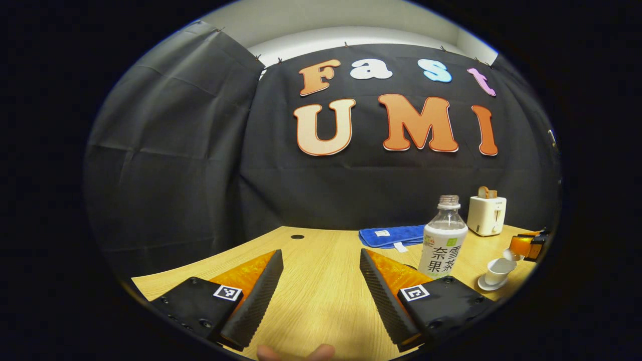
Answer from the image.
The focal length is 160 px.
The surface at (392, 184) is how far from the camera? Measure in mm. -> about 659 mm
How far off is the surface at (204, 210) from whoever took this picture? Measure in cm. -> about 64.8 cm
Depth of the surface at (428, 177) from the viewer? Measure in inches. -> about 24.0 in
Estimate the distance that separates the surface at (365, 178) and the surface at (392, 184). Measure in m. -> about 0.128 m
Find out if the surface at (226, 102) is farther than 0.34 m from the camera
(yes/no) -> yes
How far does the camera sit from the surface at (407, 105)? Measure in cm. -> about 62.1 cm
